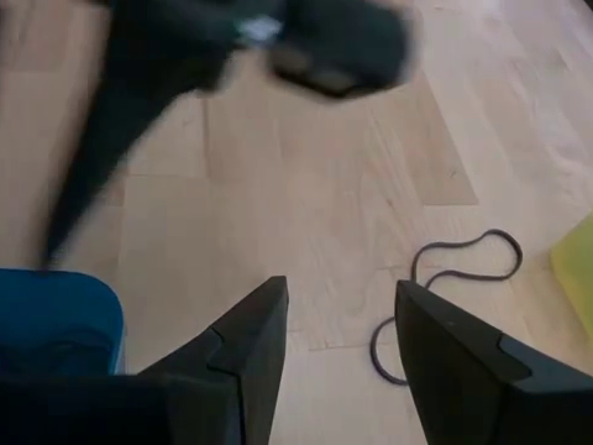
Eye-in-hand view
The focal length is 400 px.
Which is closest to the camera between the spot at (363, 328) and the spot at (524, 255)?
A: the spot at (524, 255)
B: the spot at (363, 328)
B

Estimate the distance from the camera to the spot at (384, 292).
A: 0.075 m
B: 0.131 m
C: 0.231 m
C

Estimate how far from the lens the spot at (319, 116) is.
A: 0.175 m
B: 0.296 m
B

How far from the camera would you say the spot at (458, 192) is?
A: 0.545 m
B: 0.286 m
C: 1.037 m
B

